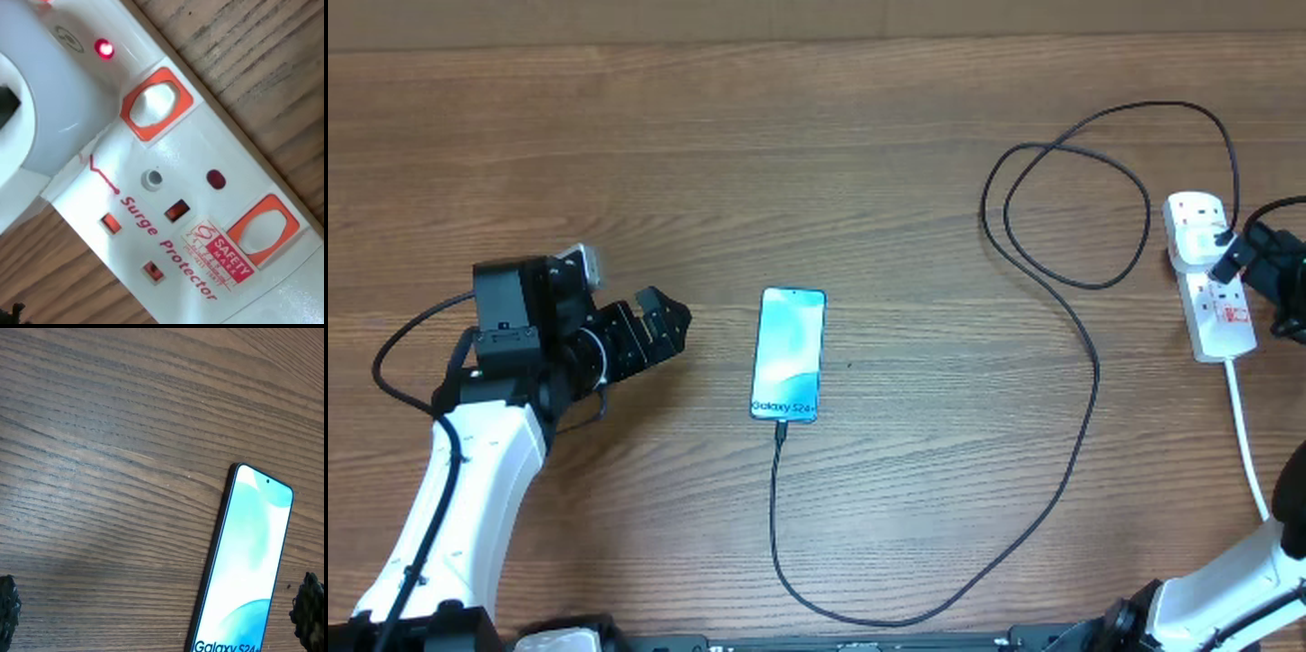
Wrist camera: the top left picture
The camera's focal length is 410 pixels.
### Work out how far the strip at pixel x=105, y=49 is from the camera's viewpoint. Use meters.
0.136m

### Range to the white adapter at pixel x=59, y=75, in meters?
0.108m

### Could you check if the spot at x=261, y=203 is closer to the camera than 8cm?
no

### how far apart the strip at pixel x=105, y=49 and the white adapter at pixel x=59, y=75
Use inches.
1.3in

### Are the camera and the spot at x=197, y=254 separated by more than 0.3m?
no

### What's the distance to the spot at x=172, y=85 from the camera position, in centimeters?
13.6cm

